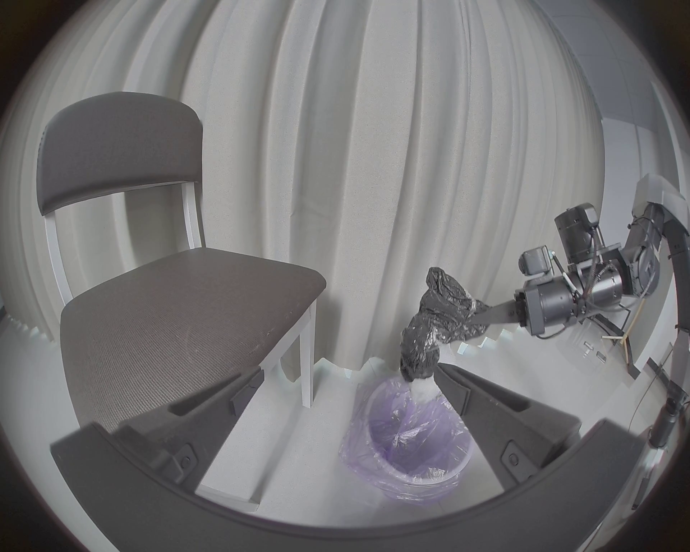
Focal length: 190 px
[request] Ranking the spot at <233, 352> and the spot at <366, 222> by distance from the camera, which comes out farther?
[reply] spot at <366, 222>
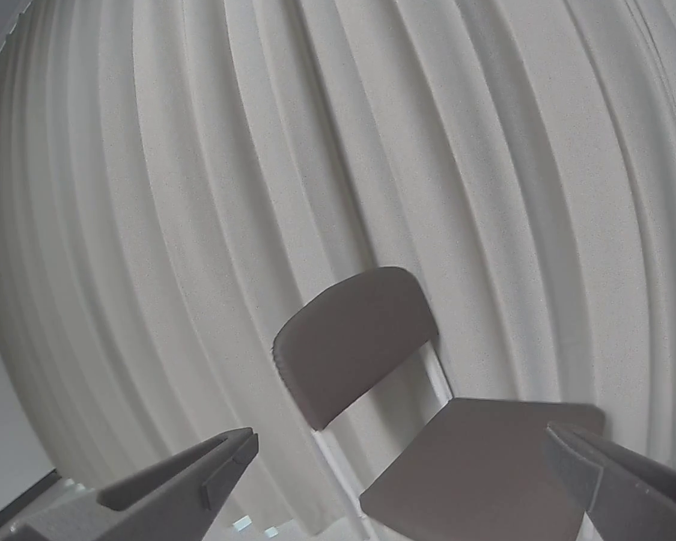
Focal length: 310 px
[request] Ranking the spot at <248, 521> and the spot at <620, 220> by distance from the camera, which comes out farther?
[reply] spot at <248, 521>
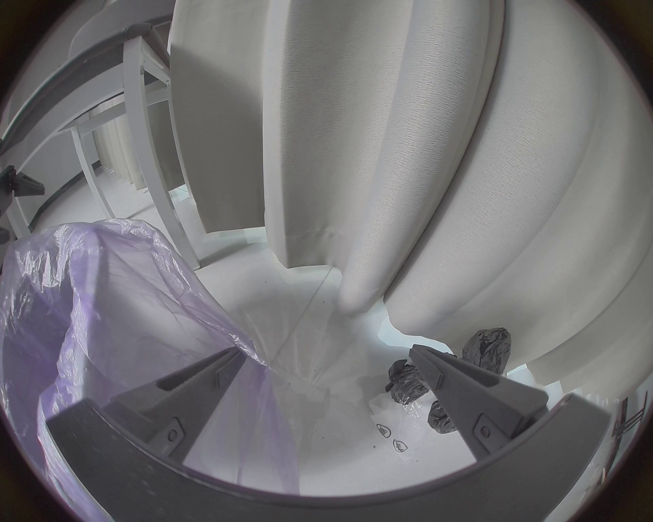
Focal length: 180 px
[request] Ranking the spot at <449, 252> and the spot at <194, 146> by distance from the camera, which comes out farther?
[reply] spot at <194, 146>
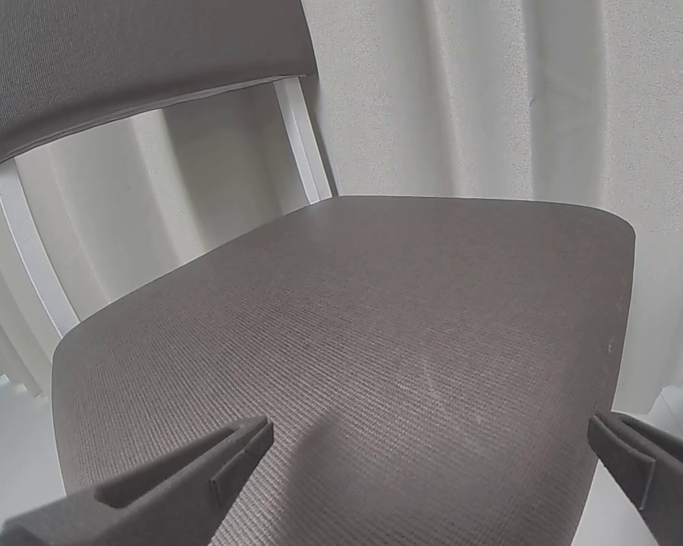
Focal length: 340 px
[request] Ranking the spot at <383, 219> and the spot at <534, 394> by distance from the camera, which comes out farther?
[reply] spot at <383, 219>
